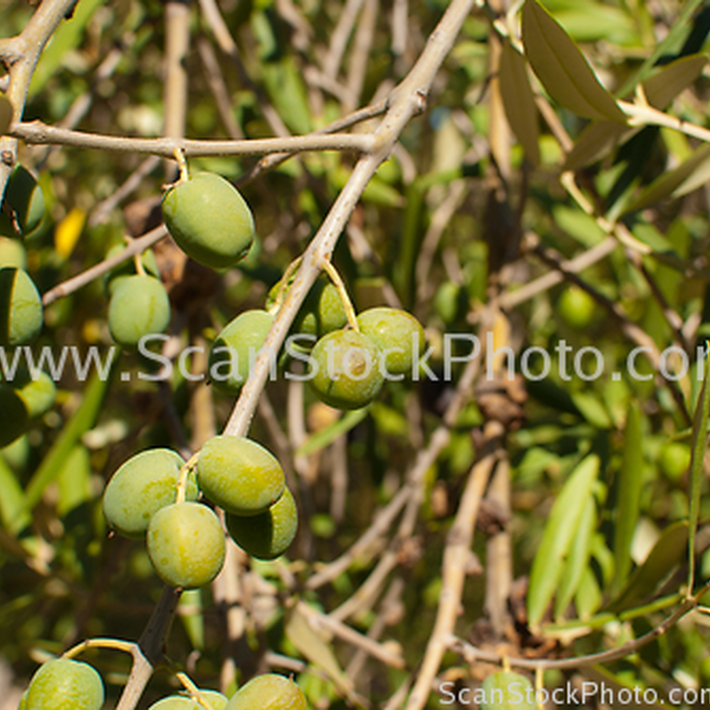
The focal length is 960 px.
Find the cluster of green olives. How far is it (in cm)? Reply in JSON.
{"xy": [332, 351], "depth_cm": 19.5}
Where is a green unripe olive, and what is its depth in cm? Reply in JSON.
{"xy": [209, 220], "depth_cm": 19.8}
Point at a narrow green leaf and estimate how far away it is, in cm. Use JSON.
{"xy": [698, 464], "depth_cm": 22.3}
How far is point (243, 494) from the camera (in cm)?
17.5
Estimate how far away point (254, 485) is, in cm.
17.5
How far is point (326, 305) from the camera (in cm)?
21.4
